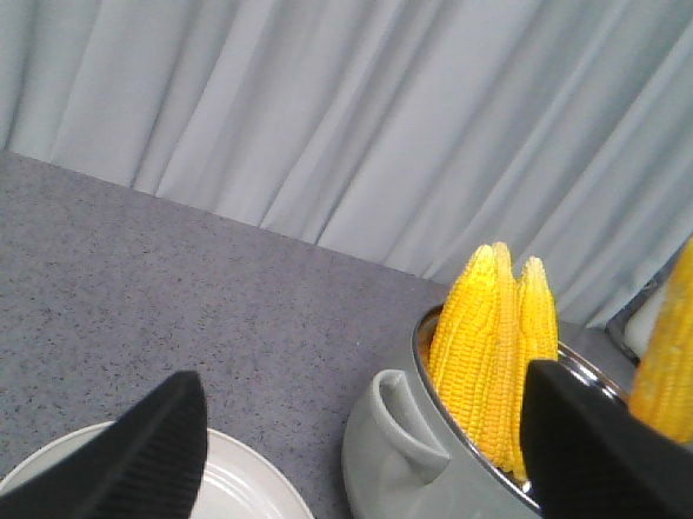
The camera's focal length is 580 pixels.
[request] Gripper needs to line up with the corn @ 464,344. Right or left?
[reply] Right
[request] The gripper should line up with the pot @ 432,503; which way should it move sideways?
[reply] Right
[request] If someone slid the corn @ 464,344 over to the pot @ 432,503, would it travel up or down in the frame?
[reply] Down
